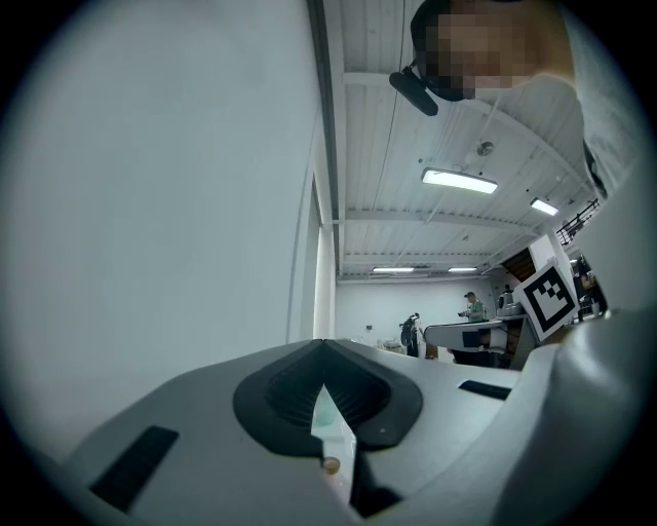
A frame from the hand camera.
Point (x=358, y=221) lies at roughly 2.5 meters from the camera.
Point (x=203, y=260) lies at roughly 0.1 meters from the camera.
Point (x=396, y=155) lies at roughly 1.6 meters from the camera.
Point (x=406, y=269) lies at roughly 4.3 meters from the camera.
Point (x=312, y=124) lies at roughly 0.5 meters from the camera.
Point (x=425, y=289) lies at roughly 4.7 meters from the camera.
